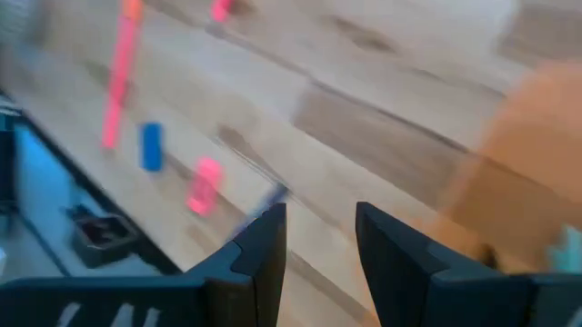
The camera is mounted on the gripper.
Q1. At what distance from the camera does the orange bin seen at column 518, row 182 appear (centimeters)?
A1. 17.3

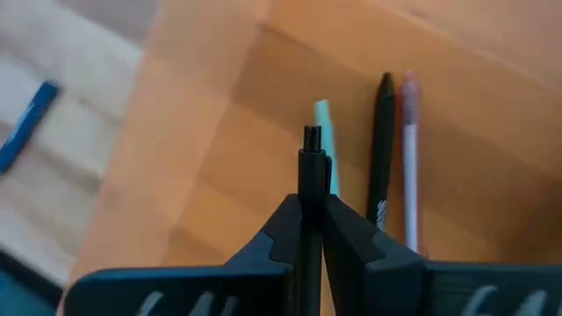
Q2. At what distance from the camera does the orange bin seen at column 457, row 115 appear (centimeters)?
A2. 14.0

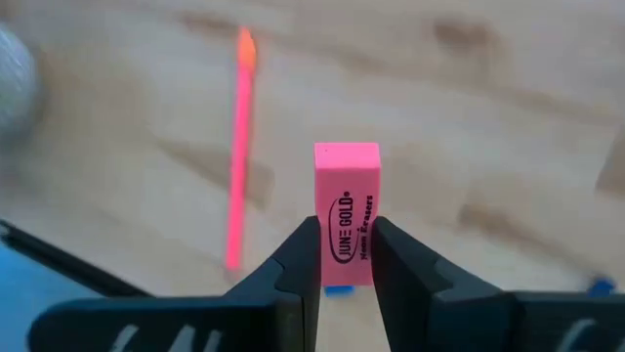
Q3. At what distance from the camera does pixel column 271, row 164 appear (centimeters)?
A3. 22.7

